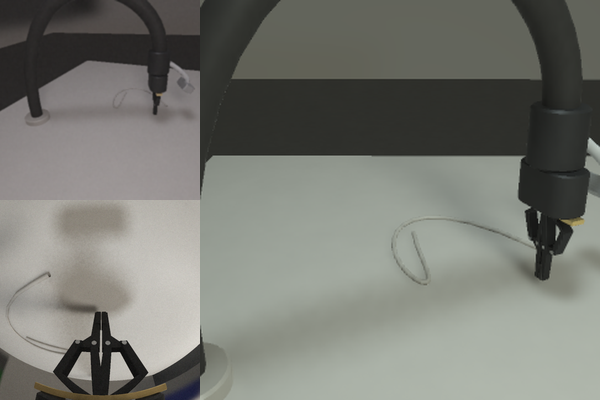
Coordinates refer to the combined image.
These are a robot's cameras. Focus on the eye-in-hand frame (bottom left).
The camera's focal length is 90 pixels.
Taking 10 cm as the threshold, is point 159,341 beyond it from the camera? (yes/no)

Yes

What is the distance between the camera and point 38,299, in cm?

Estimated at 11.8 cm.

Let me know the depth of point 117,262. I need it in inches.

3.8 in from the camera.

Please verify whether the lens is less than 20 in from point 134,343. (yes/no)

Yes

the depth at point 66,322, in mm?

I'd estimate 144 mm.

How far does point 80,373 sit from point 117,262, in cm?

Just about 47.1 cm.

